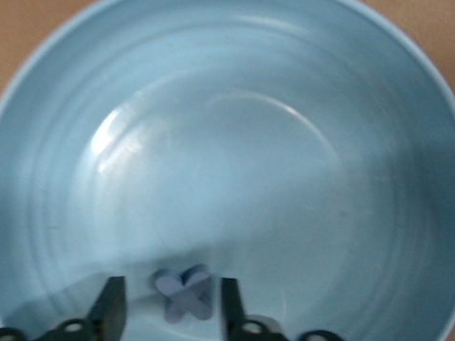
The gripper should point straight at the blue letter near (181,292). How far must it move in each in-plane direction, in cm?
0.4 cm to the right, 0.9 cm up
